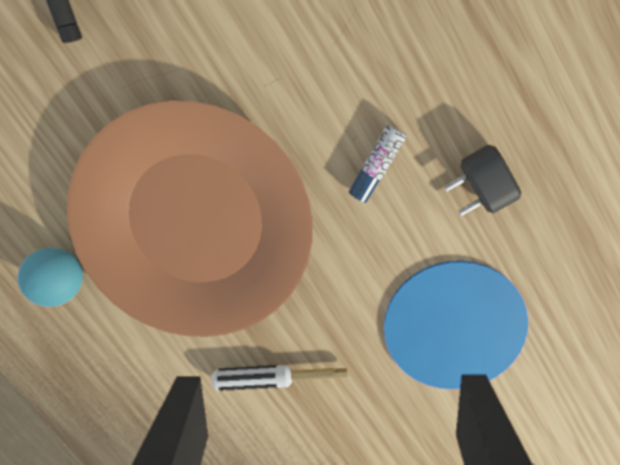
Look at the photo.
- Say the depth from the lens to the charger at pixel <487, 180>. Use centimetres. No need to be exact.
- around 34 centimetres
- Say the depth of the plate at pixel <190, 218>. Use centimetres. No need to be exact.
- around 38 centimetres
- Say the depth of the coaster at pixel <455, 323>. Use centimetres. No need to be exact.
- around 39 centimetres
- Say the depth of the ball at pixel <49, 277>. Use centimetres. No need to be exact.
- around 37 centimetres
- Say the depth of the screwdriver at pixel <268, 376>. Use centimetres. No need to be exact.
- around 40 centimetres
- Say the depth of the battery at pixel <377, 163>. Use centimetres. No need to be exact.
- around 35 centimetres
